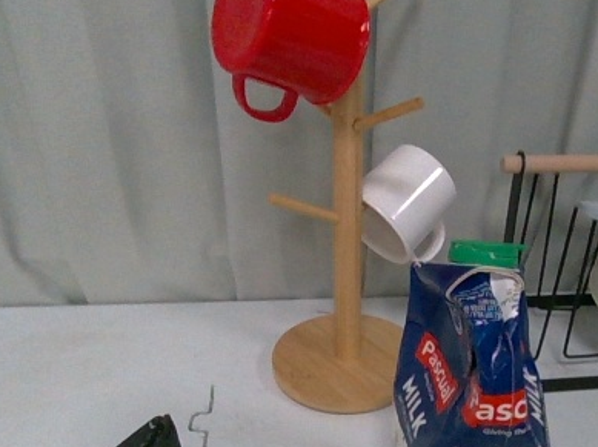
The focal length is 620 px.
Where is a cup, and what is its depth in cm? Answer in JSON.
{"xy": [291, 29], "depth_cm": 33.3}
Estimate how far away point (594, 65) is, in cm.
48.8
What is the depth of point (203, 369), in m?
0.517
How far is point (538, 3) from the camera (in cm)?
46.5
